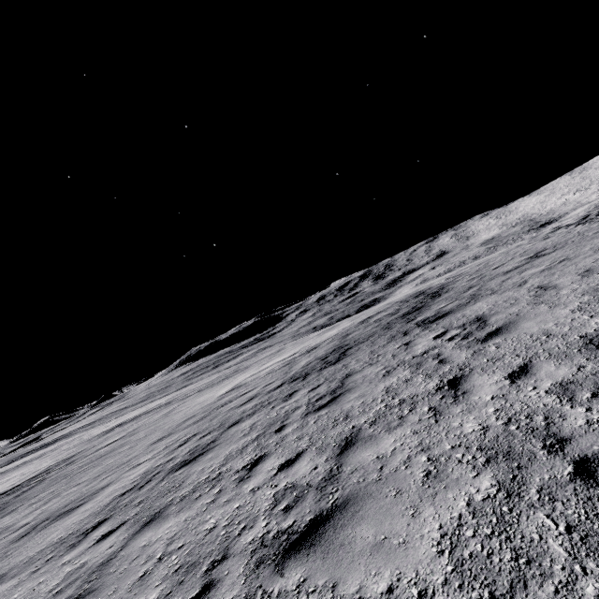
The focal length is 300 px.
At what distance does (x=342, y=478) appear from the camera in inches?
165

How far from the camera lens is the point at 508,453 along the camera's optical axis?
3.27m

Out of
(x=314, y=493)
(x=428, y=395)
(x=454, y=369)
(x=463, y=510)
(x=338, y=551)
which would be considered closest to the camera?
(x=463, y=510)

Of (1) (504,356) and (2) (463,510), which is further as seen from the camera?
(1) (504,356)

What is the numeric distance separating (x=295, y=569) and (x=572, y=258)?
12.9 meters

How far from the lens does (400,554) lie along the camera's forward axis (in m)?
2.72

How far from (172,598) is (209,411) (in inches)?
432

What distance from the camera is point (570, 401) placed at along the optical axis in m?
3.60

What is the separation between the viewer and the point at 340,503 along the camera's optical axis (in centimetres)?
374

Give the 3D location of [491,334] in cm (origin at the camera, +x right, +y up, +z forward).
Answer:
(445, -81, 692)

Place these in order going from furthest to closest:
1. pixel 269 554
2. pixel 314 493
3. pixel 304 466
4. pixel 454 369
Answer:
1. pixel 454 369
2. pixel 304 466
3. pixel 314 493
4. pixel 269 554

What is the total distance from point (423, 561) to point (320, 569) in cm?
103

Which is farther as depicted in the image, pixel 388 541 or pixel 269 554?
pixel 269 554

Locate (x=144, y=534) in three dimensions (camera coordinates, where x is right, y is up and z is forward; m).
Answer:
(-2.73, -4.15, 5.28)

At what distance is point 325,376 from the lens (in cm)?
1031

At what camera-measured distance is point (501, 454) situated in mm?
3303

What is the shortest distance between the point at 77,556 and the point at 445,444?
707 cm

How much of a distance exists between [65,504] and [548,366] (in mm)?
13843

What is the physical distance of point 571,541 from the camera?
7.24 feet

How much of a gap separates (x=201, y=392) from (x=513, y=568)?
74.8 feet

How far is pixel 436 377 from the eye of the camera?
6.02 meters

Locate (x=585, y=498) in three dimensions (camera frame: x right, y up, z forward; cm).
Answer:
(234, -163, 245)
